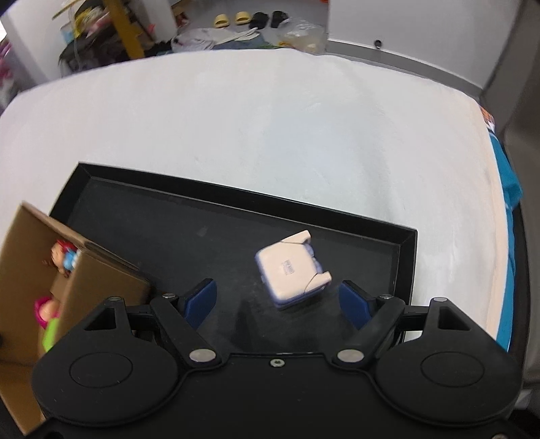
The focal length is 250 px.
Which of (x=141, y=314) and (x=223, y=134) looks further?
(x=223, y=134)

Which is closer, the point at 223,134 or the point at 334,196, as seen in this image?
the point at 334,196

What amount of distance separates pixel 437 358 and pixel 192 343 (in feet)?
0.218

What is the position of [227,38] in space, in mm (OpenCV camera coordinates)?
(-298, -1138, 1213)

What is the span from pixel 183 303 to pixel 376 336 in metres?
0.078

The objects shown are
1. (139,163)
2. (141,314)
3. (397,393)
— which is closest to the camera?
(397,393)

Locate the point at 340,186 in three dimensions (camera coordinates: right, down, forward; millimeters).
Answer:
(64, -38, 246)

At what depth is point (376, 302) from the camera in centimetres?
9.8

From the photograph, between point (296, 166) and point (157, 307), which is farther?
point (296, 166)

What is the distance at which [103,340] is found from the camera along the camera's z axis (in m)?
0.054

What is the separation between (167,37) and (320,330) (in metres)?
1.939

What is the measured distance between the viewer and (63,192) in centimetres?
24.9

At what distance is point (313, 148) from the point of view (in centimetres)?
26.8

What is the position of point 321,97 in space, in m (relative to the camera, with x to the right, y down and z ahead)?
(0.060, -0.170, 0.303)

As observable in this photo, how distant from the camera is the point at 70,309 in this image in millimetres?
118

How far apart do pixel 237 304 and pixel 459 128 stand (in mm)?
358

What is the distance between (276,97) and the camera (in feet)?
1.017

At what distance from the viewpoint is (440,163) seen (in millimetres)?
244

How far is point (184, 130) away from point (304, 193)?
0.600ft

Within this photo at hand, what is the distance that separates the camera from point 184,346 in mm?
60

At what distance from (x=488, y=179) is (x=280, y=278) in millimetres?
283

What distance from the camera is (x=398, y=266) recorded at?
208 mm

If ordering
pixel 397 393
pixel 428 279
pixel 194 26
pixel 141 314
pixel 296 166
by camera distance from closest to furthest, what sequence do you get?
1. pixel 397 393
2. pixel 141 314
3. pixel 428 279
4. pixel 296 166
5. pixel 194 26
